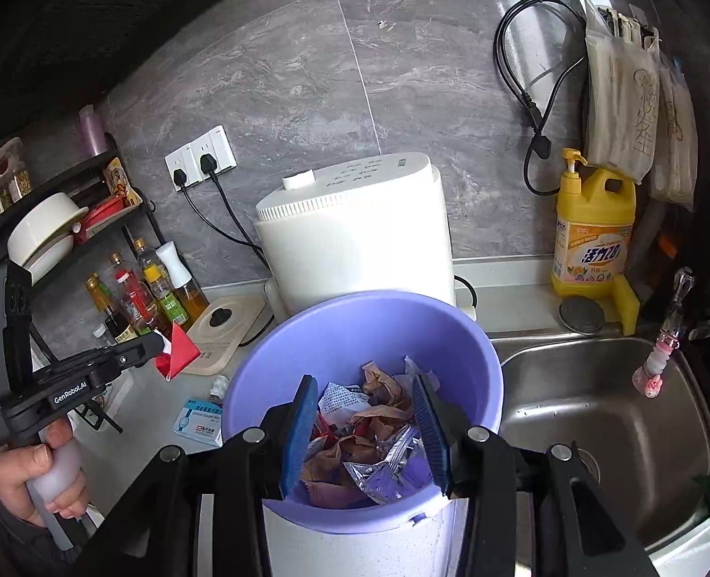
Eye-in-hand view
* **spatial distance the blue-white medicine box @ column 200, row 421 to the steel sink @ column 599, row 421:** 66.6cm.
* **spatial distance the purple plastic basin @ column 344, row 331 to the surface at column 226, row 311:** 40.7cm.
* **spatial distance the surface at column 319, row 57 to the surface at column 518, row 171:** 35.7cm.
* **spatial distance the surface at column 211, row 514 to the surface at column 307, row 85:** 62.2cm.
